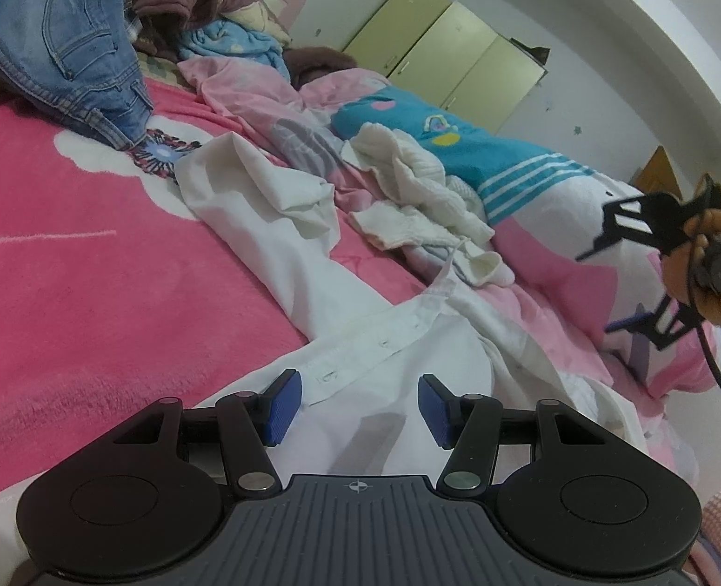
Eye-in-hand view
Based on this photo, what's the distance between the point at column 387, row 354 and the point at column 301, row 458? I need it in mm. Number only.
97

Report the point-to-point distance between the point at column 410, row 324 and the point at column 105, row 330. I need it in mm. Number only.
193

Please identify which of the point at column 204, row 34 and the point at column 410, row 324 is nearest the camera.
point at column 410, row 324

Is the point at column 387, row 354 set back farther from the camera than the point at column 538, row 209?
no

